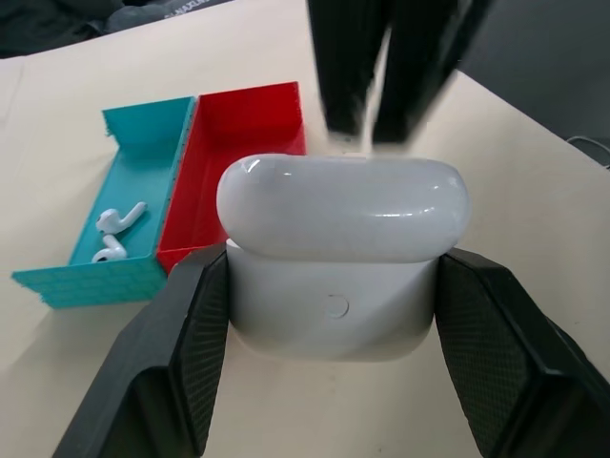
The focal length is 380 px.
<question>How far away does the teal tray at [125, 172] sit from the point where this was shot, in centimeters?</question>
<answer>35</answer>
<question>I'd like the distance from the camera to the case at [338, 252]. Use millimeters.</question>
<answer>79</answer>
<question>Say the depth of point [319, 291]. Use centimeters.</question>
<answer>8</answer>
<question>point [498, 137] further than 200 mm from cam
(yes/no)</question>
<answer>Yes</answer>
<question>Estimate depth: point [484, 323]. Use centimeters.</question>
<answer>7</answer>
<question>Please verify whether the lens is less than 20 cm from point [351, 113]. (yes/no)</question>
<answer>Yes</answer>
